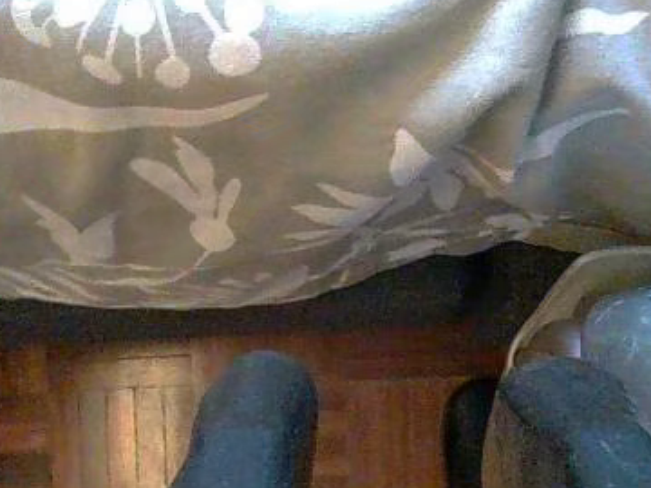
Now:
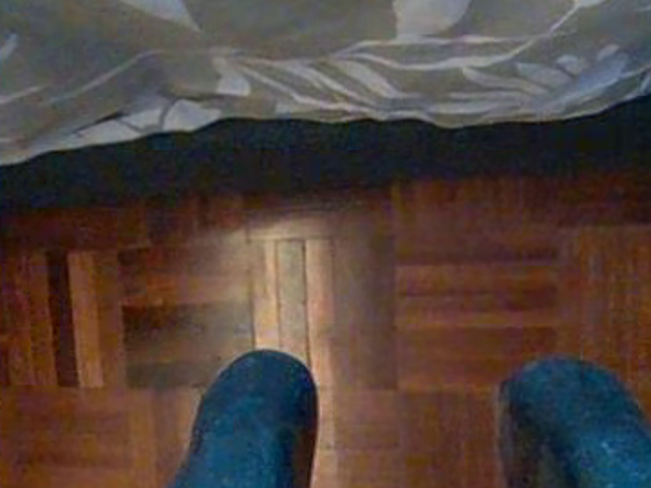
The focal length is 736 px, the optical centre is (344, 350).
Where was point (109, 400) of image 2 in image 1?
out of view
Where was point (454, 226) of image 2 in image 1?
hidden
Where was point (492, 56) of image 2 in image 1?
[160, 279]
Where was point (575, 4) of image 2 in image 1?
[207, 249]
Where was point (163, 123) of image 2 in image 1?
out of view
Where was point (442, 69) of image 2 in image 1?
[122, 285]
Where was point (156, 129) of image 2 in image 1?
out of view
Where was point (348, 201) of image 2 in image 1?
[150, 353]
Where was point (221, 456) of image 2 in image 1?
on the gripper
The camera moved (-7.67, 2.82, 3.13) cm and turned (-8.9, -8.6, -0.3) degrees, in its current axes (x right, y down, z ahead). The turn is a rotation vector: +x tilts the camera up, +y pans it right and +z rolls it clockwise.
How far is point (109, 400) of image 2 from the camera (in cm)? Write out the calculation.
Same point in image 1: out of view, so can't triangulate
Depth by eye ≈ 72.9 cm
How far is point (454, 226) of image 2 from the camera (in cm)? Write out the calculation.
Same point in image 1: hidden, so can't triangulate
Depth by eye ≈ 62.0 cm
